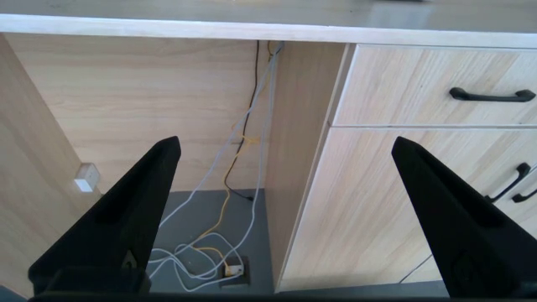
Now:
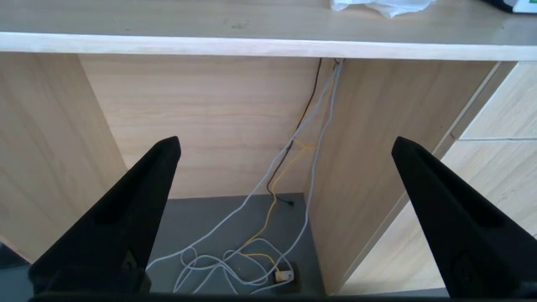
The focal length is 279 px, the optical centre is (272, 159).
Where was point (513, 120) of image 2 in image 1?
[381, 106]
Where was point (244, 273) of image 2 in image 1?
[193, 267]
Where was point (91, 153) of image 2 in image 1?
[27, 142]
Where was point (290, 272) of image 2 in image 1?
[240, 266]
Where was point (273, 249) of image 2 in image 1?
[226, 243]
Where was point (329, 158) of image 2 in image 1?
[274, 152]
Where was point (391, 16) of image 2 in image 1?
out of view
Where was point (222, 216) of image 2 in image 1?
[179, 210]
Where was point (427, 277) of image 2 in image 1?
[368, 272]
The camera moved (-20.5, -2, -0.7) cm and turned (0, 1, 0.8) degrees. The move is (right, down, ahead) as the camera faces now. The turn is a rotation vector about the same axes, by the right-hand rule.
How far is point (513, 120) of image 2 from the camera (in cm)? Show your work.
Match in image 1: (381, 106)
Lens distortion: small
Without the rotation = (381, 106) rotated by (0, -1, -0.8) degrees = (375, 105)
Shift in x = 375 - 513 = -138 px
Pixels from centre = 375 - 272 = 103 px
Depth = (focal length * move right - pixels from centre * move ahead) / shift = (279 * (-20.5) - 103 * (-0.7)) / (-138) = (-5719.5 - (-72.1)) / (-138) = -5647.4 / (-138) = 40.9 cm
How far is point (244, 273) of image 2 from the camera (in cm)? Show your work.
Match in image 1: (193, 267)
Lens distortion: small
Without the rotation = (193, 267) rotated by (0, -1, -0.8) degrees = (189, 269)
Shift in x = 189 - 244 = -55 px
Pixels from centre = 189 - 272 = -83 px
Depth = (focal length * move right - pixels from centre * move ahead) / shift = (279 * (-20.5) - (-83) * (-0.7)) / (-55) = (-5719.5 - 58.1) / (-55) = -5777.6 / (-55) = 105.0 cm
